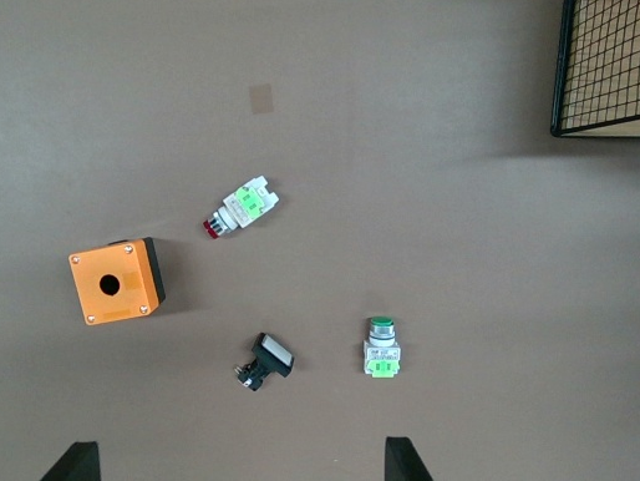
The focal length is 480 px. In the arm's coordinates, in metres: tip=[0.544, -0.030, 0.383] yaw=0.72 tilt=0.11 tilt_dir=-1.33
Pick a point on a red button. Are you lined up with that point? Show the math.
Red button: at (237, 209)
Where the gripper would land: (284, 258)
Error right in the picture ≈ -0.049 m
Error up in the picture ≈ 0.058 m
Picture right, in the arm's axes = (cos(yaw), sin(yaw)) = (cos(0.72), sin(0.72)) = (0.752, 0.659)
Picture up, in the arm's axes = (-sin(yaw), cos(yaw)) = (-0.659, 0.752)
Move = error right × picture right + error up × picture up = -0.049 × (0.752, 0.659) + 0.058 × (-0.659, 0.752) = (-0.075, 0.011) m
New position = tip + move = (0.544, -0.030) + (-0.075, 0.011) = (0.469, -0.019) m
Length of the move = √((-0.075)² + 0.011²) = 0.076 m
Lined up (within 0.02 m)? 0.076 ≥ 0.02, so no
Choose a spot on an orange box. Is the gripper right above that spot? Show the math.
Orange box: at (116, 283)
Where the gripper would land: (284, 258)
Error right in the picture ≈ -0.172 m
Error up in the picture ≈ -0.014 m
Picture right, in the arm's axes = (cos(yaw), sin(yaw)) = (cos(0.72), sin(0.72)) = (0.752, 0.659)
Picture up, in the arm's axes = (-sin(yaw), cos(yaw)) = (-0.659, 0.752)
Move = error right × picture right + error up × picture up = -0.172 × (0.752, 0.659) + (-0.014) × (-0.659, 0.752) = (-0.120, -0.124) m
New position = tip + move = (0.544, -0.030) + (-0.120, -0.124) = (0.424, -0.154) m
Length of the move = √((-0.120)² + (-0.124)²) = 0.173 m
Lined up (within 0.02 m)? 0.173 ≥ 0.02, so no
